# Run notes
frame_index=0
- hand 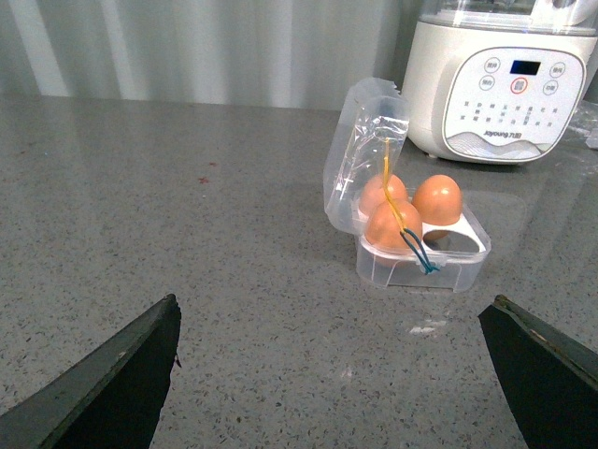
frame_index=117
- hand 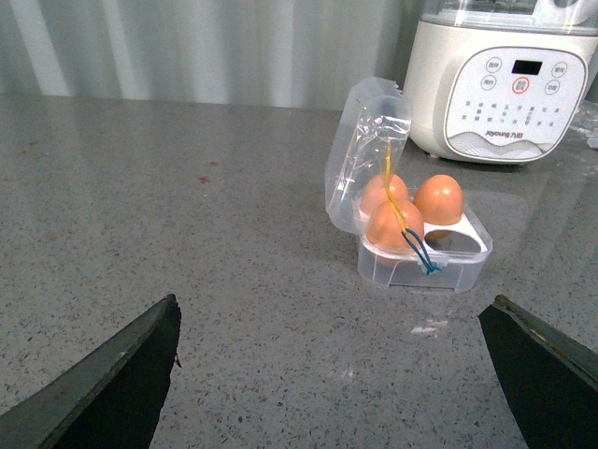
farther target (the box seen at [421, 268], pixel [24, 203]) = Pixel [24, 203].
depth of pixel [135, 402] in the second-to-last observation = 7.8 cm.
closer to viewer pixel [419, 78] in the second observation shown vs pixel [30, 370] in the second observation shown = Pixel [30, 370] in the second observation shown.
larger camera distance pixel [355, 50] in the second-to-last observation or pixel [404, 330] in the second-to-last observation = Pixel [355, 50] in the second-to-last observation.
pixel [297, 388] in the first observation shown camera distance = 20.5 cm.
